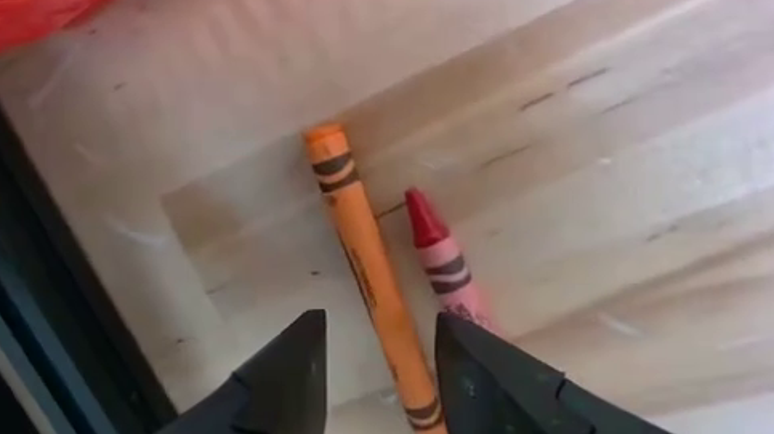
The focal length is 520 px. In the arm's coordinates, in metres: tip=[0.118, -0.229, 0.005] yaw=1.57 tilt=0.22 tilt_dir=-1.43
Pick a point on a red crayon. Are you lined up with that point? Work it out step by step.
Red crayon: at (439, 253)
Where the gripper would land: (390, 308)
Offset right in the image ≈ 0.010 m
Offset up in the image ≈ 0.014 m
Image right, in the arm's axes = (cos(yaw), sin(yaw)) = (cos(1.57), sin(1.57)) = (0.001, 1.000)
Image up, in the arm's axes = (-sin(yaw), cos(yaw)) = (-1.000, 0.001)
Move = offset right * image right + offset up * image up = 0.010 * (0.001, 1.000) + 0.014 * (-1.000, 0.001) = (-0.014, 0.010) m
Goal = tip + move = (0.118, -0.229) + (-0.014, 0.010) = (0.104, -0.219) m
Distance to move = sqrt((-0.014)^2 + 0.010^2) = 0.017 m
Lined up (within 0.02 m)? 0.017 < 0.02, so yes
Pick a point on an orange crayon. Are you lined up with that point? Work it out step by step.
Orange crayon: at (329, 152)
Where the gripper would land: (390, 308)
Offset right in the image ≈ -0.015 m
Offset up in the image ≈ 0.035 m
Image right, in the arm's axes = (cos(yaw), sin(yaw)) = (cos(1.57), sin(1.57)) = (0.001, 1.000)
Image up, in the arm's axes = (-sin(yaw), cos(yaw)) = (-1.000, 0.001)
Move = offset right * image right + offset up * image up = -0.015 * (0.001, 1.000) + 0.035 * (-1.000, 0.001) = (-0.035, -0.015) m
Goal = tip + move = (0.118, -0.229) + (-0.035, -0.015) = (0.083, -0.244) m
Distance to move = sqrt((-0.035)^2 + (-0.015)^2) = 0.038 m
Lined up (within 0.02 m)? 0.038 >= 0.02, so no
